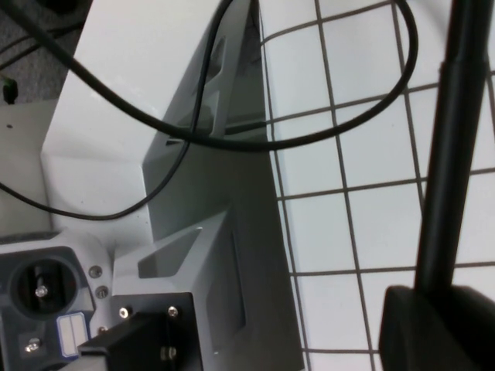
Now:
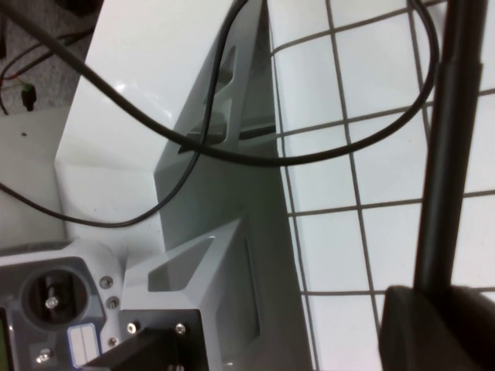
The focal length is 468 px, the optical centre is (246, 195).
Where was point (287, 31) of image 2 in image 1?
[277, 21]
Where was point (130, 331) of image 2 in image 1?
[122, 316]
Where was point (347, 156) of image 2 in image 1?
[334, 139]
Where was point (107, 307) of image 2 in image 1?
[96, 296]
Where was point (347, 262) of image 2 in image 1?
[334, 243]
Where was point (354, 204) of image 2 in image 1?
[341, 187]
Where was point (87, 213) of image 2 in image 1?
[73, 206]
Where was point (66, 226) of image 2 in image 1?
[52, 219]
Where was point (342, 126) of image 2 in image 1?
[329, 112]
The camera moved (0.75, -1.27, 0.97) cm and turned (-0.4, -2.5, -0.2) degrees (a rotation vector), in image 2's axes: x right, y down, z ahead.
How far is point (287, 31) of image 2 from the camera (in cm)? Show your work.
Same point in image 1: (277, 21)
Lens distortion: small
With the camera's turn undone = (277, 21) rotated by (0.4, 2.5, 0.2) degrees = (298, 17)
Disparity in y = 17 - 31 = -14 px
Pixels from centre = 17 - 195 = -178 px
Depth = (focal length · move down - pixels from centre · move ahead) / disparity = (468 · (-1.27) - (-178) · 0.97) / (-14) = (-594.36 - (-172.66)) / (-14) = -421.7 / (-14) = 30.1 cm
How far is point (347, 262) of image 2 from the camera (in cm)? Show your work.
Same point in image 1: (334, 243)
Lens distortion: small
With the camera's turn undone = (334, 243) rotated by (0.4, 2.5, 0.2) degrees = (355, 240)
Disparity in y = 240 - 262 = -22 px
Pixels from centre = 240 - 195 = 45 px
Depth = (focal length · move down - pixels from centre · move ahead) / disparity = (468 · (-1.27) - 45 · 0.97) / (-22) = (-594.36 - 43.65) / (-22) = -638.01 / (-22) = 29.0 cm
